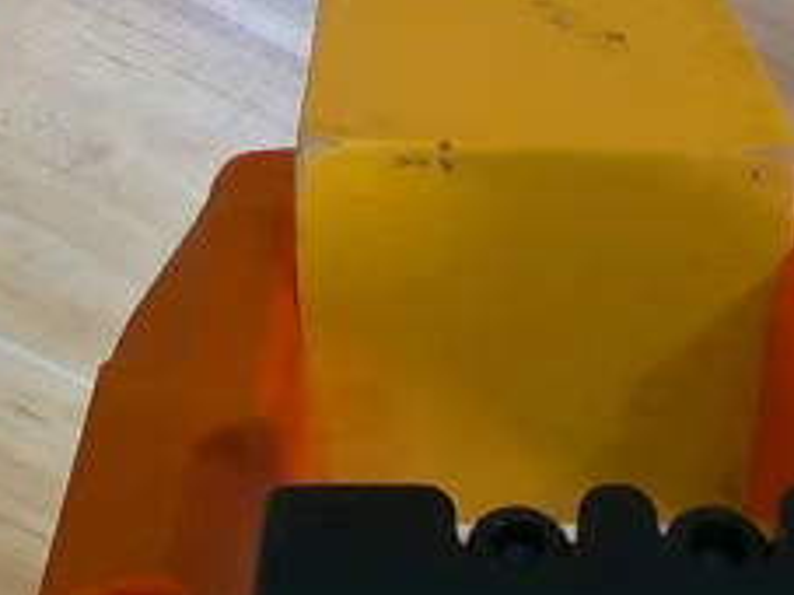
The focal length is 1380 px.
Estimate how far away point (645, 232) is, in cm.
11.9
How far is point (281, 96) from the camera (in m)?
0.296
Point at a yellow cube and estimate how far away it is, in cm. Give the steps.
Pixel: (550, 159)
Opposite edges: (299, 243), (788, 243)
Size in the image = 788 - 299 = 489 px
True size ~ 4.3 cm
Distance from the camera = focal length * true size / size in the image = 1380 * 4.3 / 489 = 12.1 cm
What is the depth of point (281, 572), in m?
0.077
